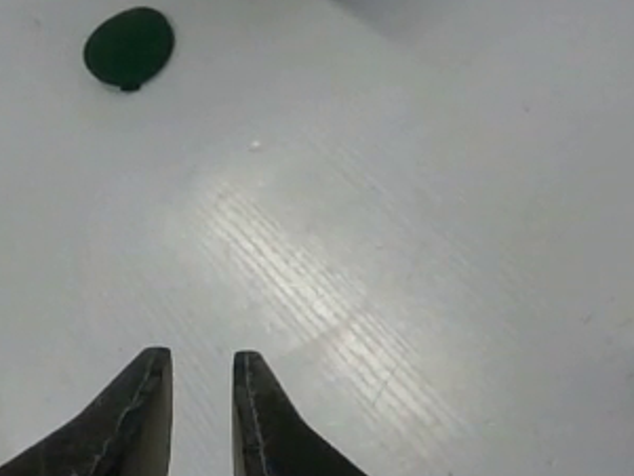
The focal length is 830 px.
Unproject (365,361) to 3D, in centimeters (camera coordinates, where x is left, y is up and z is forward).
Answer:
(-2.1, -5.5, 37.3)

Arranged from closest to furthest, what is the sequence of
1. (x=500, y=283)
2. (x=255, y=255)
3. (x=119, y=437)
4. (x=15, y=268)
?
(x=119, y=437)
(x=500, y=283)
(x=255, y=255)
(x=15, y=268)

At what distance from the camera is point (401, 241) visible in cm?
39.1

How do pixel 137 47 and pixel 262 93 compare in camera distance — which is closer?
pixel 262 93

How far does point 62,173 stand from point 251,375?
1.158ft

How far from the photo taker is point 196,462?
1.225 ft

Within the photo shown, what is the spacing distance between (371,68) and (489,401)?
0.178 metres

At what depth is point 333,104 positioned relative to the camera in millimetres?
427

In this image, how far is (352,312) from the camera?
0.383 m

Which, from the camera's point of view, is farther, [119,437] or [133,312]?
[133,312]

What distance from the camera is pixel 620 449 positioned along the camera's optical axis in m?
0.336

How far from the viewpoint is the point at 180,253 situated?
1.364 ft

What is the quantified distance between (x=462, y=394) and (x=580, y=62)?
6.58 inches

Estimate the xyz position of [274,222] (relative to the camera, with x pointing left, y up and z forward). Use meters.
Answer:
(0.021, 0.008, 0.410)

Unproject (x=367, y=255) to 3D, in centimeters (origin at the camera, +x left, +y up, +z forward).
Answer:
(-2.3, -0.9, 39.2)

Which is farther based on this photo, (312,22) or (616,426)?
(312,22)

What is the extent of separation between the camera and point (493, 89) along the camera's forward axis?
408mm

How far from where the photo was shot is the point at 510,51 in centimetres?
41.4

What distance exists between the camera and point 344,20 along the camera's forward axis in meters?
0.444

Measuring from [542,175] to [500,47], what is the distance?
7.2 cm

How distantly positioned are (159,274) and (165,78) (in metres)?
0.116

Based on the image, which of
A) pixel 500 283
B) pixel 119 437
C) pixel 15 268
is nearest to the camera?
pixel 119 437

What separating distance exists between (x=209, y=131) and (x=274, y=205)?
6.0 centimetres
